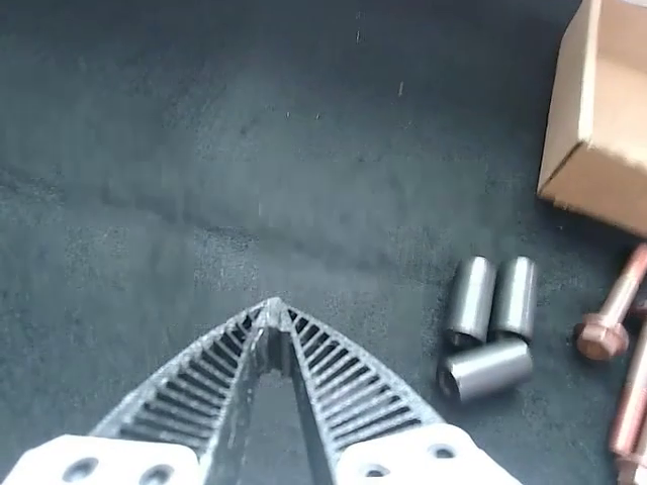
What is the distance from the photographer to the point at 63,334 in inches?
7.03

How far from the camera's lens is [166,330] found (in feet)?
0.61

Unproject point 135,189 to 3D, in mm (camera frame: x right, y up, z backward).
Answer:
(-84, 23, -218)

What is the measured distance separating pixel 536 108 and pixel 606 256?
10.9 cm

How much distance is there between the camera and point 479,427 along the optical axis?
185 mm

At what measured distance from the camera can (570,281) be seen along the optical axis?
0.750 ft

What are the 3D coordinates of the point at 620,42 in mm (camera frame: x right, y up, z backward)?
(212, 135, -317)

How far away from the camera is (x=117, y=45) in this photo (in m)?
0.27

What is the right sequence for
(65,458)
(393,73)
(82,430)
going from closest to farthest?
1. (65,458)
2. (82,430)
3. (393,73)

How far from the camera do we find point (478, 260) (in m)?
0.21

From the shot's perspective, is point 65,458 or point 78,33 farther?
point 78,33

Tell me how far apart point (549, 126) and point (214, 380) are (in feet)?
0.88

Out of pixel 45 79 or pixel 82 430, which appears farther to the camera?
pixel 45 79

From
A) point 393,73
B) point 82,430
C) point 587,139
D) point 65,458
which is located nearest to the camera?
point 65,458

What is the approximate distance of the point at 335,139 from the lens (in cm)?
25.5

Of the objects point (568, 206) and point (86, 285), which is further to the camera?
point (568, 206)

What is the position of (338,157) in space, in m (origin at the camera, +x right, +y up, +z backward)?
(0.014, 0.043, -0.248)

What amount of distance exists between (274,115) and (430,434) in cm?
20.8

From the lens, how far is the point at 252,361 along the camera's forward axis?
111 mm

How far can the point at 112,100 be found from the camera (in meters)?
0.24

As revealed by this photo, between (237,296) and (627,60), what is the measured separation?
0.32 m

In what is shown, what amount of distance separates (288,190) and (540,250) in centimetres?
13.2

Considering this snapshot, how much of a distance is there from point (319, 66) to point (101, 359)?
0.20 m
